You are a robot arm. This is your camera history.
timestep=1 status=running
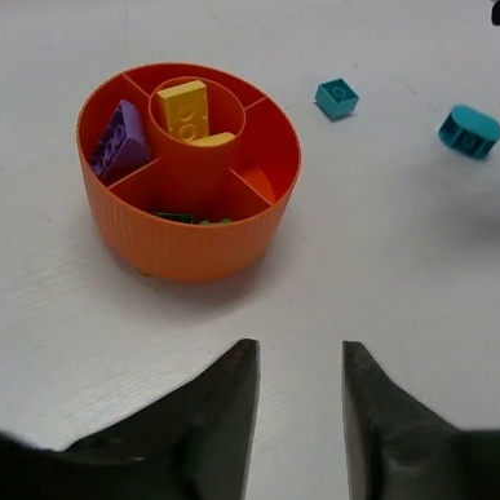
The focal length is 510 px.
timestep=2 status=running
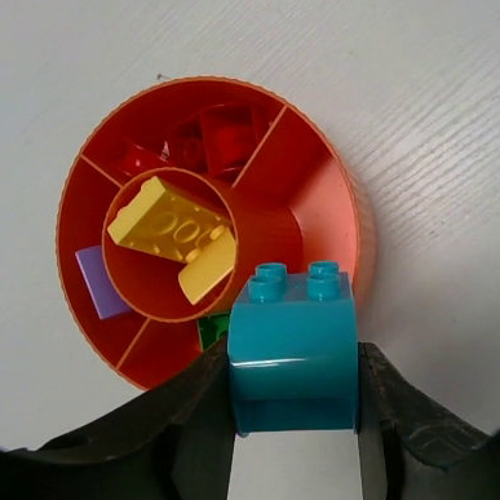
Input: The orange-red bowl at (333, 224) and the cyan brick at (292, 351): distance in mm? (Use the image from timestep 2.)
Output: 162
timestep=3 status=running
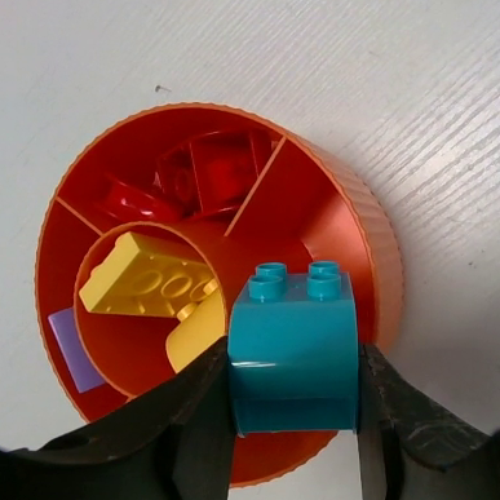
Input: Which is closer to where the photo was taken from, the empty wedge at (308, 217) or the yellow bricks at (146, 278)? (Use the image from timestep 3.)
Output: yellow bricks
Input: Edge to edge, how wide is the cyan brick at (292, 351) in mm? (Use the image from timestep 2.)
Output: 33
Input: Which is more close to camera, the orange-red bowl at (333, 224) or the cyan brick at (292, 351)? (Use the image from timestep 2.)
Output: cyan brick
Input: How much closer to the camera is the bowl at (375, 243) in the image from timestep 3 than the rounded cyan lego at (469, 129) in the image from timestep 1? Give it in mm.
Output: 367
